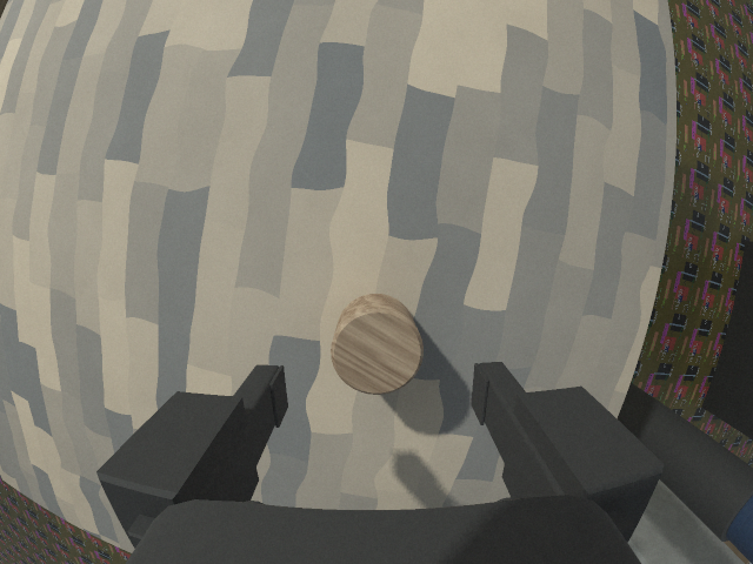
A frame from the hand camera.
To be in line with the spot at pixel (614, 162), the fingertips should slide 0.127 m right.
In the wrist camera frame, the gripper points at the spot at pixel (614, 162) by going up.
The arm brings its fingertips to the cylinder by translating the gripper 0.001 m left, 0.007 m up and 0.023 m forward.
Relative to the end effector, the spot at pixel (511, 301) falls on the right.
